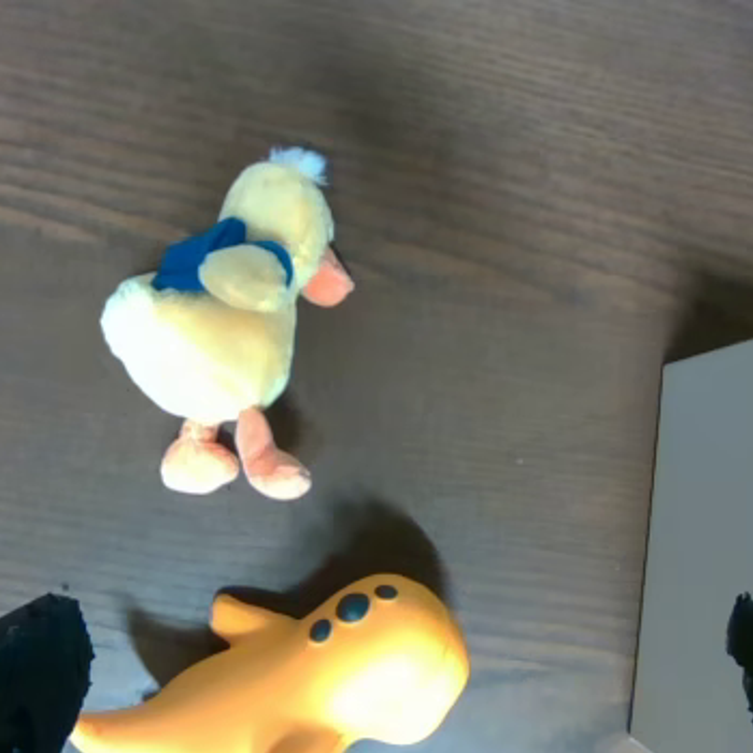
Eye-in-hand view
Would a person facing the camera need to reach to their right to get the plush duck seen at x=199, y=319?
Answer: Yes
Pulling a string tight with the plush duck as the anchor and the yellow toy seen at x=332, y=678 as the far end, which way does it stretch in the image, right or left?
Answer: Right
